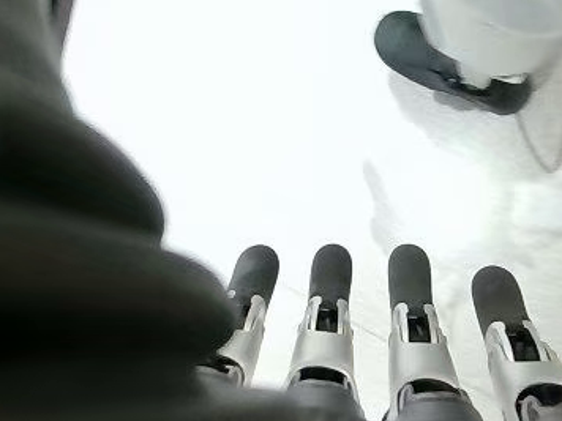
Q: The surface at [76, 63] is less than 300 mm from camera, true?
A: Nope
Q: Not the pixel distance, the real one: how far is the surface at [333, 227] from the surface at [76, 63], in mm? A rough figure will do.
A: Estimated: 377 mm.
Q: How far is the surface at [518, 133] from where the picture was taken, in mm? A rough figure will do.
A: It's roughly 502 mm from the lens.
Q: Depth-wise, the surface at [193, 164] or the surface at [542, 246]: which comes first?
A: The surface at [542, 246], by the look of it.
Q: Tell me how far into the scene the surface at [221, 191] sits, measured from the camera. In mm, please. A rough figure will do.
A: 615 mm.
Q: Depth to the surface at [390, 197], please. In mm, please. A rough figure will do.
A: It's about 556 mm away.
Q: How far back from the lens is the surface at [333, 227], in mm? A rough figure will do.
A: 580 mm or so.
